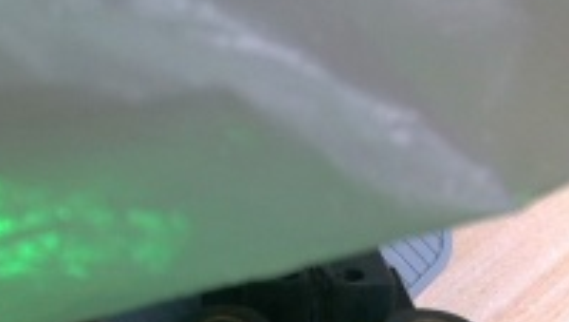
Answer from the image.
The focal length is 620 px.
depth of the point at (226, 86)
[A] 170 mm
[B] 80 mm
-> B
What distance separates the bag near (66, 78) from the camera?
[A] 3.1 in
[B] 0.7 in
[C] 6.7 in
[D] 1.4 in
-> A
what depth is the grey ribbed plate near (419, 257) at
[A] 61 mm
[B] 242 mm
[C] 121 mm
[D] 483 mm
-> C
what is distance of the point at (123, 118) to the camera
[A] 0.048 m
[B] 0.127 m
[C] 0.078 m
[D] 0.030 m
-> C
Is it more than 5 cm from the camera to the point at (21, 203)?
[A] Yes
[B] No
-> A
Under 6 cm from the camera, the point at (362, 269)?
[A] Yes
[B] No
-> B
